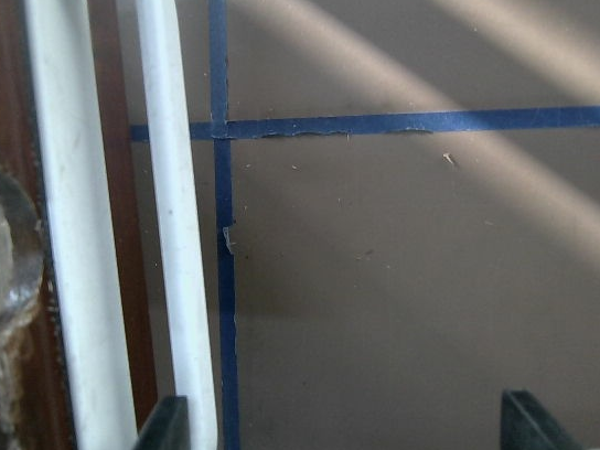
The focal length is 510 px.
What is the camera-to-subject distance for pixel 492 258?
25.7 centimetres

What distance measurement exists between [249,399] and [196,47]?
201mm

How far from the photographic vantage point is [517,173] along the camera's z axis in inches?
9.88

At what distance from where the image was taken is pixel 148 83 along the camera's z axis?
0.14 metres

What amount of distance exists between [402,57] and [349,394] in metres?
0.18

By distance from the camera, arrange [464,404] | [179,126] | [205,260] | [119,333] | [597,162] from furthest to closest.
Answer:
[205,260] > [464,404] > [597,162] > [119,333] > [179,126]

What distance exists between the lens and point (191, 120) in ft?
0.94

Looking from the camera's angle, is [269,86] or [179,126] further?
[269,86]

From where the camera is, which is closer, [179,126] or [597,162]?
[179,126]

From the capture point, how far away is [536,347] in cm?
25.6

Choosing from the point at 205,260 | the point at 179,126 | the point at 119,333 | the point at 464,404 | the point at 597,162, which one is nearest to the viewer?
the point at 179,126

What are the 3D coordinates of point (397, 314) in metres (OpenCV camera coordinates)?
(0.052, 0.047, 0.271)

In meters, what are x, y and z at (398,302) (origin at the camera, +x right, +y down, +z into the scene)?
(0.052, 0.041, 0.270)

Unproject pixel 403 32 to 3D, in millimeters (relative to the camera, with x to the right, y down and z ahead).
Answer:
(52, -97, 257)

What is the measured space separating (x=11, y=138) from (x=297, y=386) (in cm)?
21.0

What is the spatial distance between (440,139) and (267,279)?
11.9 centimetres

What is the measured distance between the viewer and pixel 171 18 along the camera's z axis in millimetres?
140

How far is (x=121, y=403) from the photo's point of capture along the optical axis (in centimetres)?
15.9

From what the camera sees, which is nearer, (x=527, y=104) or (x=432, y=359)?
(x=527, y=104)

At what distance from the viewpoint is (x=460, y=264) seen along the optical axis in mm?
261

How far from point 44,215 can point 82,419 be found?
5.6cm

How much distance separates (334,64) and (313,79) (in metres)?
0.01

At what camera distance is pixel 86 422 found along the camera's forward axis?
5.54 inches
